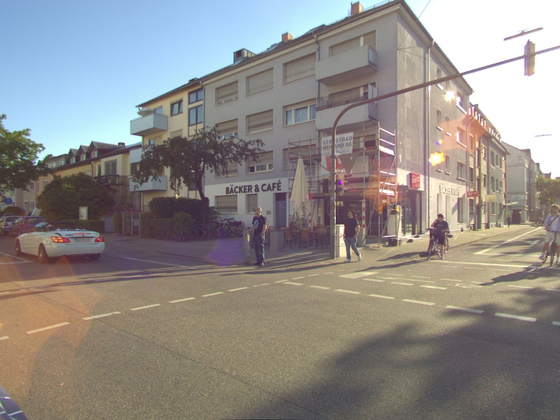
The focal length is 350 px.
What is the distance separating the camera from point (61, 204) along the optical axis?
96.7 ft

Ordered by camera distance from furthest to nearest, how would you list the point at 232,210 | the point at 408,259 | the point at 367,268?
1. the point at 232,210
2. the point at 408,259
3. the point at 367,268

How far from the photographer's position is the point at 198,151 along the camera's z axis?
18122 millimetres

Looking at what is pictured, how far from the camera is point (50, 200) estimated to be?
95.5 feet

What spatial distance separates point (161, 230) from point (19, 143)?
20445mm

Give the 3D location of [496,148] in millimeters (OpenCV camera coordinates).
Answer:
(25991, -7122, 43267)

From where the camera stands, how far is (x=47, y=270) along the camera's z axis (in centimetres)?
880

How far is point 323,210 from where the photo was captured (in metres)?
21.3

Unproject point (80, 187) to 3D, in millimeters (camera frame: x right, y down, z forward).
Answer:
(-18141, -2008, 30858)

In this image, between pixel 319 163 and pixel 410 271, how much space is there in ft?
36.2

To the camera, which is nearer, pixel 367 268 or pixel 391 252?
pixel 367 268

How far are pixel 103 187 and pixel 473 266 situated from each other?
33025 millimetres

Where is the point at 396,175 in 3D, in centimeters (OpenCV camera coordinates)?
(595, -170, 1829)

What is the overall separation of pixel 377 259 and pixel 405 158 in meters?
8.53

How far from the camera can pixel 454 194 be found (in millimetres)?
27231

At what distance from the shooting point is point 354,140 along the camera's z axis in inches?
678

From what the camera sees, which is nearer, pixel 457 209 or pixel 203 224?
pixel 203 224

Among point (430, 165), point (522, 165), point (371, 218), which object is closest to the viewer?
point (371, 218)

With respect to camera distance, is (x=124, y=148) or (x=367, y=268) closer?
(x=367, y=268)

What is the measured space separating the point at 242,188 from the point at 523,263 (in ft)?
58.5

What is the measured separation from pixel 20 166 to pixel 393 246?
105ft

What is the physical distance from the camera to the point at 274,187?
23.6 metres

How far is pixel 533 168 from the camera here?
79523 millimetres
